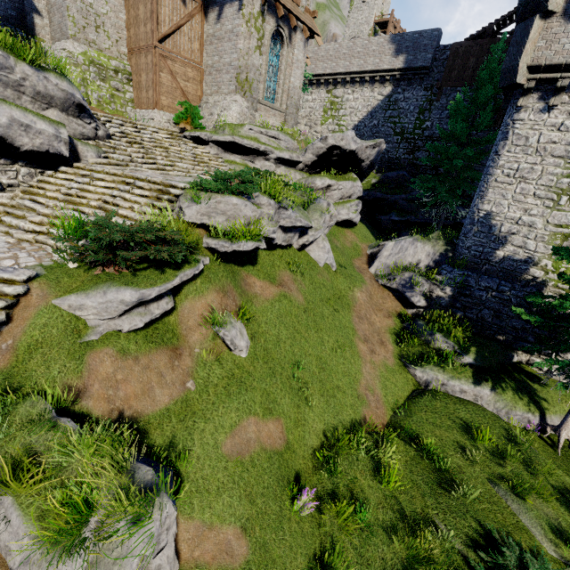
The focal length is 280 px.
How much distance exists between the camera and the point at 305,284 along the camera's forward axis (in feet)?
38.0

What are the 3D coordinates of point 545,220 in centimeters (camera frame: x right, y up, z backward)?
(1076, 267, -1177)

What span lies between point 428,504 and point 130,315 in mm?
9003

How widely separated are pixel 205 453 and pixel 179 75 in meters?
19.2

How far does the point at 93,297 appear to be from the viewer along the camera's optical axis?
5.94m

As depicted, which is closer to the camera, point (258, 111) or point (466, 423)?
point (466, 423)

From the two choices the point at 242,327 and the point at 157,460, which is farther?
the point at 242,327

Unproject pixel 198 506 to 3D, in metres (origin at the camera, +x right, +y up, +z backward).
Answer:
(-1.72, -4.38, -5.64)

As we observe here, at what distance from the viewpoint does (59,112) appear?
32.0 feet

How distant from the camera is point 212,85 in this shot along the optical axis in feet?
56.5

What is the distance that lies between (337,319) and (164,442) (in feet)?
25.1

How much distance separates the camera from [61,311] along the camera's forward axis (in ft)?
19.2

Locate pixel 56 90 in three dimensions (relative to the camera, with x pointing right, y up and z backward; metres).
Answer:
(-7.47, 6.36, -9.32)

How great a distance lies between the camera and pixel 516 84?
36.7ft

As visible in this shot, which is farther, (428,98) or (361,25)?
(361,25)

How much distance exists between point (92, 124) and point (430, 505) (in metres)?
16.8

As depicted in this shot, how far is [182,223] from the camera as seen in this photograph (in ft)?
23.4

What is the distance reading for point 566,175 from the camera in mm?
11125

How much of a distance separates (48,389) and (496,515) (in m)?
10.8

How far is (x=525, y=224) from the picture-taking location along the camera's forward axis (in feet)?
40.0

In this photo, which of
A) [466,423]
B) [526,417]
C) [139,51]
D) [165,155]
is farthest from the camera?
[139,51]

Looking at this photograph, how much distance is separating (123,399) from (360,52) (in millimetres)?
33256

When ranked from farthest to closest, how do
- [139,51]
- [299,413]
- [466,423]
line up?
[139,51] > [466,423] > [299,413]
